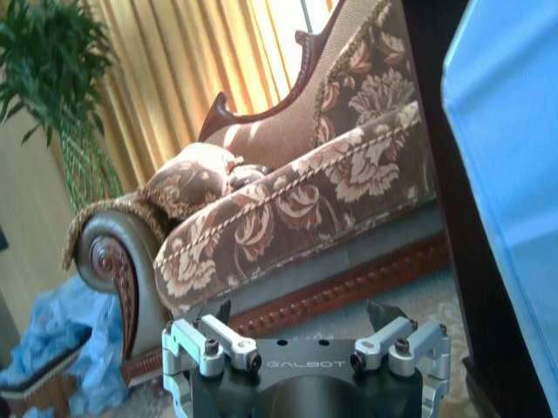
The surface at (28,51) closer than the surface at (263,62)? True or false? True.
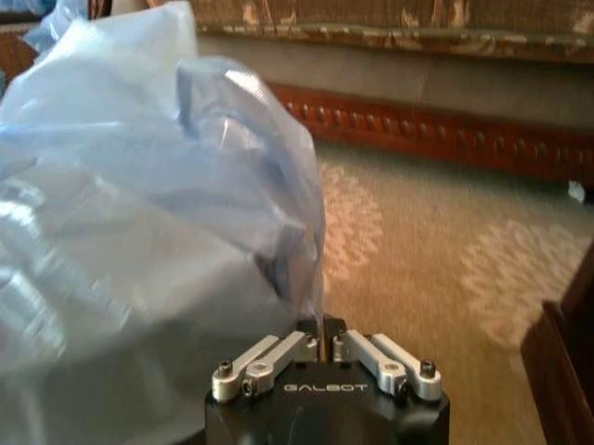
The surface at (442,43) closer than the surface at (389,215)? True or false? True.
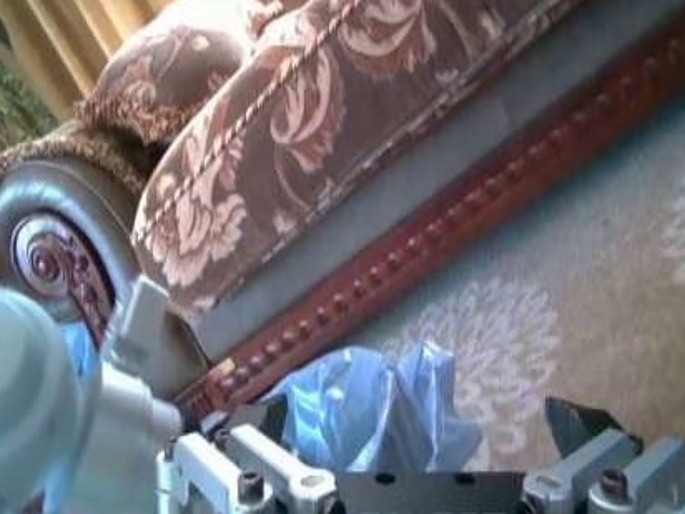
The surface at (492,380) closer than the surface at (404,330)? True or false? True.
